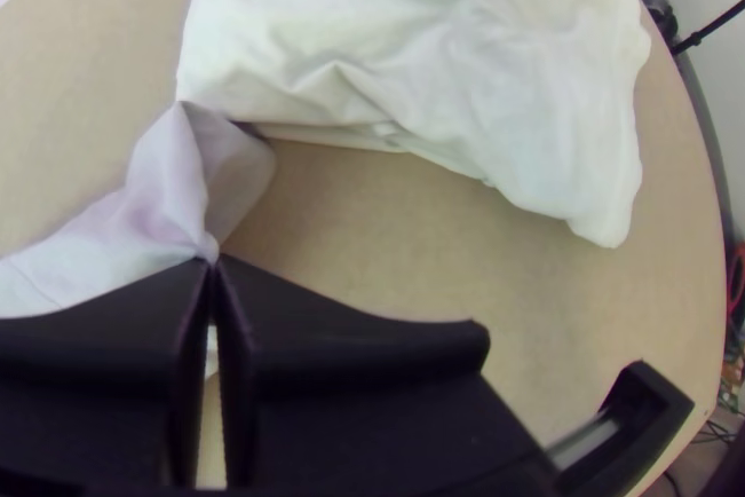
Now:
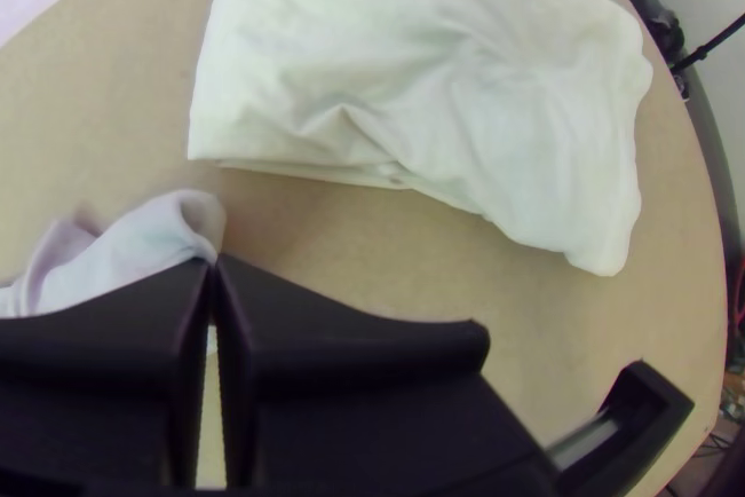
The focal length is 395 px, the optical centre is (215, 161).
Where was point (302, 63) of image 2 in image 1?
[294, 20]
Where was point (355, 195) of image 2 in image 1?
[350, 158]
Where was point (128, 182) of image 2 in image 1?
[115, 149]
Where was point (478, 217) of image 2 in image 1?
[478, 181]
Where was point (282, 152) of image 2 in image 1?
[273, 112]
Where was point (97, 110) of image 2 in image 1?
[83, 77]
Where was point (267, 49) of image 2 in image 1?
[257, 7]
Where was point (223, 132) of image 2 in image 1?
[212, 90]
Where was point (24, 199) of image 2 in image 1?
[9, 172]
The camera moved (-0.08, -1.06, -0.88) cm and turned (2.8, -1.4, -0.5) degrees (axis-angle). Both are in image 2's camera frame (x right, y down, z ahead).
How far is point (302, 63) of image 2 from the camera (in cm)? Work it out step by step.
Same point in image 1: (294, 20)
Lens distortion: too large to triangulate
Estimated depth ≈ 20.1 cm
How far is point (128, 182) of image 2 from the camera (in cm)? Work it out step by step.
Same point in image 1: (115, 149)
Lens distortion: small
With the camera's turn undone = (115, 149) rotated by (-2.8, 1.4, 0.5) degrees = (125, 167)
Shift in y = 167 - 182 = -15 px
Pixels from centre = 167 - 161 = 6 px
Depth = (focal length · move down - pixels from centre · move ahead) / shift = (395 · (-1.06) - 6 · (-0.88)) / (-15) = (-418.7 - (-5.28)) / (-15) = -413.42 / (-15) = 27.6 cm
